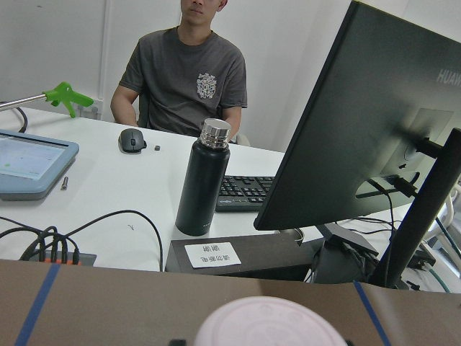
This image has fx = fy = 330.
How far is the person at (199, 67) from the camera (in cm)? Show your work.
True size: about 49.0 cm
Opposite edges: (128, 62), (246, 71)
Size in the image = sqrt((246 - 128)^2 + (71 - 62)^2) = 118 px
Depth = focal length * true size / size in the image = 330 * 49.0 / 118 = 137.0 cm
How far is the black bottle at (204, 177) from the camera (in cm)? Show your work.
True size: about 6.8 cm
Opposite edges: (185, 173), (222, 181)
Size in the image = sqrt((222 - 185)^2 + (181 - 173)^2) = 38 px
Depth = focal length * true size / size in the image = 330 * 6.8 / 38 = 59.1 cm
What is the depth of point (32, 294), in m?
0.347
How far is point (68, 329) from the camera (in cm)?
32.4
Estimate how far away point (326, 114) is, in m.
0.405
